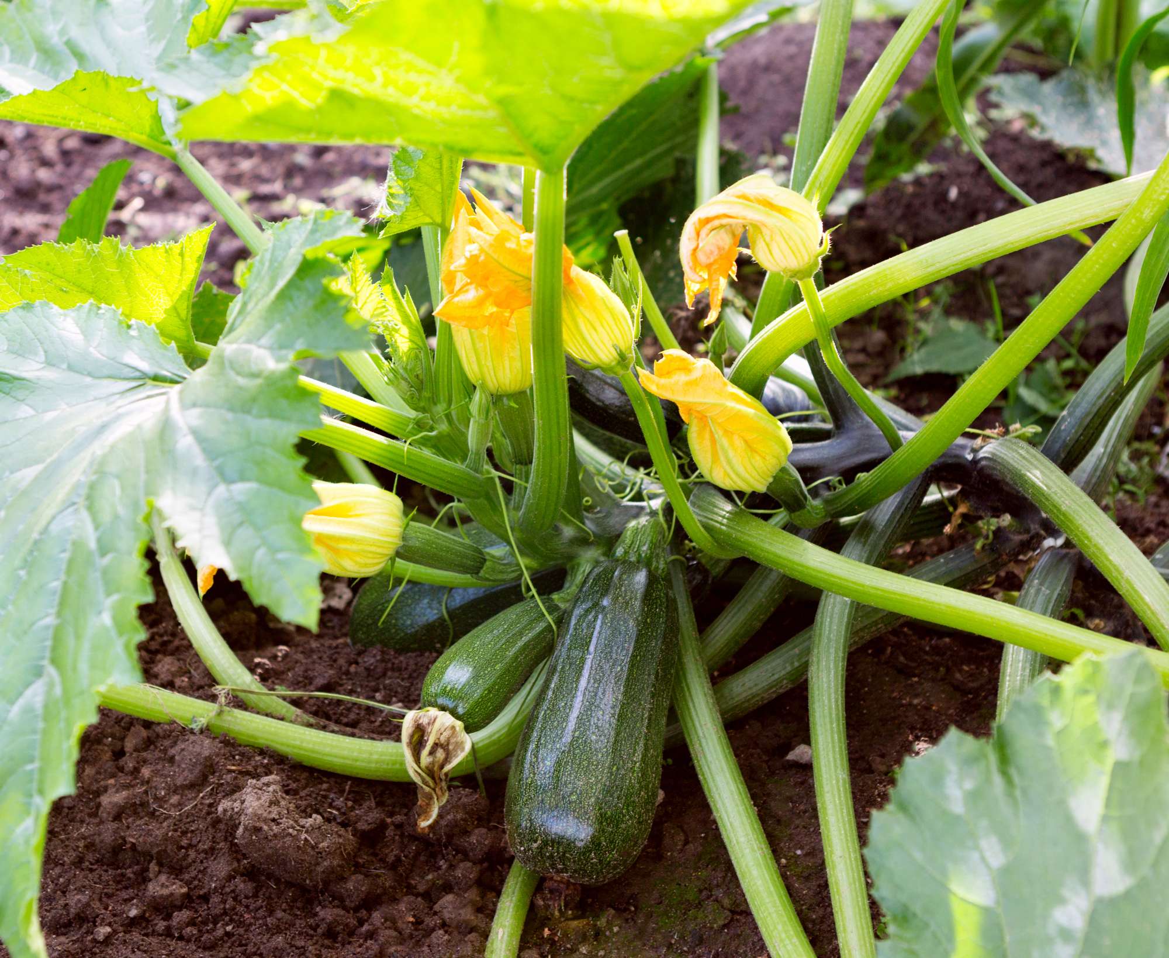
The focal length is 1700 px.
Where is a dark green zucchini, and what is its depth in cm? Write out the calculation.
Location: (601, 720)
Endpoints: (562, 875), (650, 517)
Size in the image = √((650 − 562)² + (875 − 517)²) = 369 px
Real size ≈ 17.5 cm
Depth = focal length × real size / size in the image = 1700 × 17.5 / 369 = 80.6 cm
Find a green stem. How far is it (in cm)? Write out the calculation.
Location: (315, 738)
Endpoints: (98, 703), (512, 748)
Size in the image = √((512 − 98)² + (748 − 703)²) = 416 px
Real size ≈ 21.0 cm
Depth = focal length × real size / size in the image = 1700 × 21.0 / 416 = 85.8 cm
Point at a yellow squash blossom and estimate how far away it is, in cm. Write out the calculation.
Location: (491, 295)
Endpoints: (477, 192), (500, 393)
Size in the image = √((500 − 477)² + (393 − 192)²) = 202 px
Real size ≈ 8.7 cm
Depth = focal length × real size / size in the image = 1700 × 8.7 / 202 = 73.2 cm
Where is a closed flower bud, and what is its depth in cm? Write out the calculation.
Location: (720, 422)
Endpoints: (661, 353), (771, 477)
Size in the image = √((771 − 661)² + (477 − 353)²) = 166 px
Real size ≈ 7.3 cm
Depth = focal length × real size / size in the image = 1700 × 7.3 / 166 = 74.8 cm
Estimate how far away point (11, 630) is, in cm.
66.0
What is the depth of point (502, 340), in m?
0.75
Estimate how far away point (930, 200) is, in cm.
126.4
